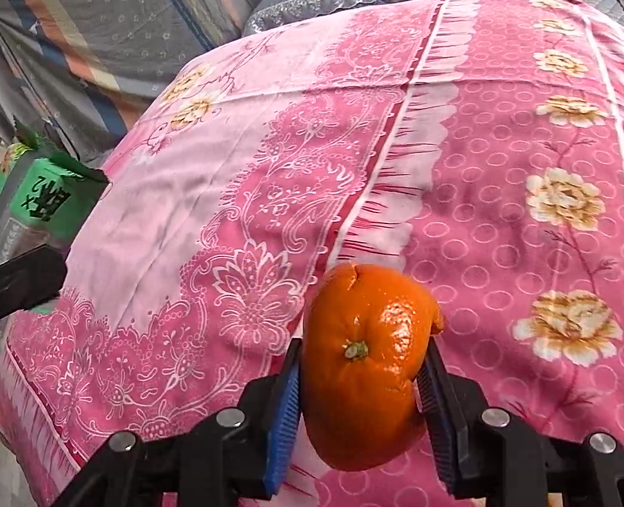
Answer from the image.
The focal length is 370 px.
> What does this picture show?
A gripper with black jaws is around an orange citrus fruit above a pink floral cloth.
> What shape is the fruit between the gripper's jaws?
It is a lumpy, elongated oval that looks taller than it is wide.
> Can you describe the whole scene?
A shiny orange citrus fruit sits between the black jaws of a gripper, over a pink cloth patterned with flowers, circles and swirls. At the left edge there is a green and clear item with dark writing, partly behind a black object. Grey fabric with coloured stripes is visible in the upper left.
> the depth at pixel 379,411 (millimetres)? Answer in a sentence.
The depth of pixel 379,411 is 90 millimetres.
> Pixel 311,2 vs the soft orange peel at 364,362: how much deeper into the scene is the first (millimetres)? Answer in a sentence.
In this image, pixel 311,2 is behind the soft orange peel at 364,362 by roughly 1064 millimetres.
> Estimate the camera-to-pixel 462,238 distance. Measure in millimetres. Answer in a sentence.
Pixel 462,238 appears at a camera distance of 198 millimetres.
